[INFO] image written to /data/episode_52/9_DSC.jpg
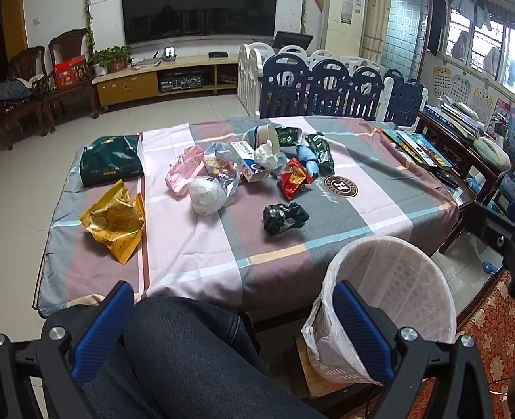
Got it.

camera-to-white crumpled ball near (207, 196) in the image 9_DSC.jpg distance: 0.404m
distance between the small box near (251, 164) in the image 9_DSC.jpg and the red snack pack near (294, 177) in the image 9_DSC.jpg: 0.095m
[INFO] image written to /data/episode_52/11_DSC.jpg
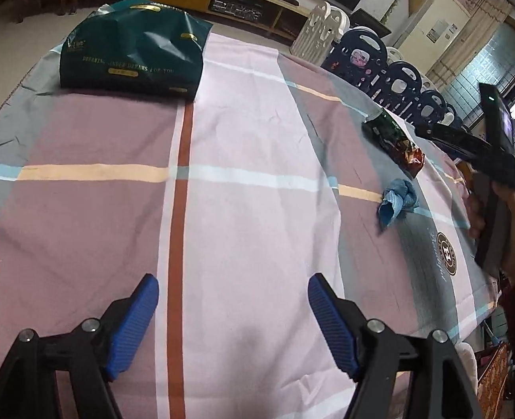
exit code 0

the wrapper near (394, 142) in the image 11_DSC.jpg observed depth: 0.364m
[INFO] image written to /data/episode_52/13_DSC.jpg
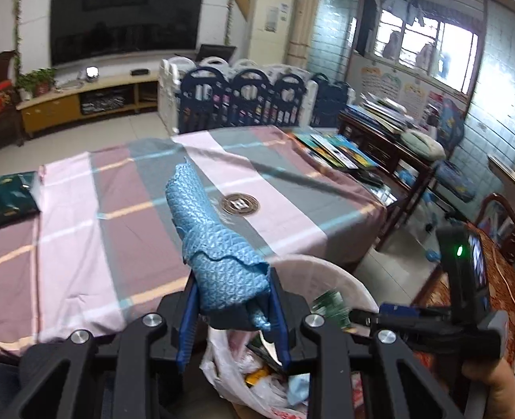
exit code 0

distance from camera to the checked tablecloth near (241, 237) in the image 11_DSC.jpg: 0.181m
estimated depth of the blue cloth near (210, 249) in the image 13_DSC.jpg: 0.108m
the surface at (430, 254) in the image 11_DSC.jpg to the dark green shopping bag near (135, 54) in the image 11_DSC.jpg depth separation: 0.124m
